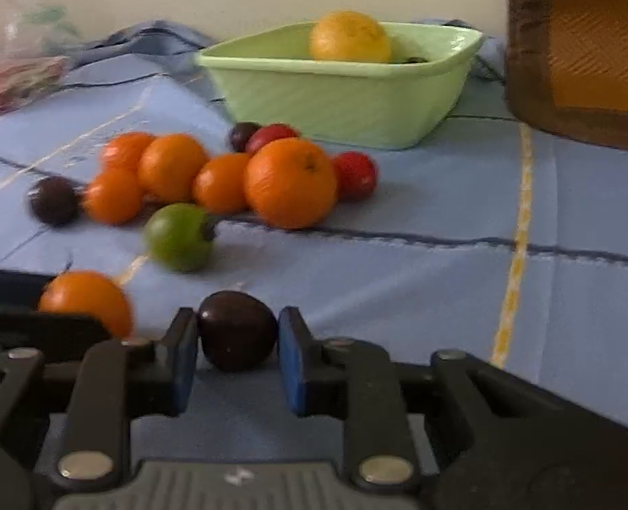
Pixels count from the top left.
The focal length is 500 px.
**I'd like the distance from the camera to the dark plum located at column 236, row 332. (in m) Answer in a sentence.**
Its depth is about 0.141 meters.

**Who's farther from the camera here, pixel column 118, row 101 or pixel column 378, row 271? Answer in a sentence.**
The farther one is pixel column 118, row 101.

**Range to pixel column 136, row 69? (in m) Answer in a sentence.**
It's about 0.462 meters away.

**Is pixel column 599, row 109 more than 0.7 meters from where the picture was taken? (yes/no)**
No.

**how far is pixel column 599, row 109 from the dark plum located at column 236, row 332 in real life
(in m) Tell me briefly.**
Roughly 0.312 meters in a straight line.

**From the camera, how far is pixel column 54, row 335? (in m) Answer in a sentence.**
Its depth is about 0.128 meters.

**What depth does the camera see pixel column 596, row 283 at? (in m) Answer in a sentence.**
I'd say 0.187 meters.

